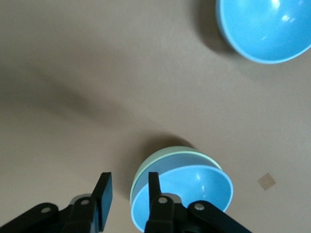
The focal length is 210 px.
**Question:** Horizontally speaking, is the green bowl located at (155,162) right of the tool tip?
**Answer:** yes

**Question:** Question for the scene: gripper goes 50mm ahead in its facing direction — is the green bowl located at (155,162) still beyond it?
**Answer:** yes

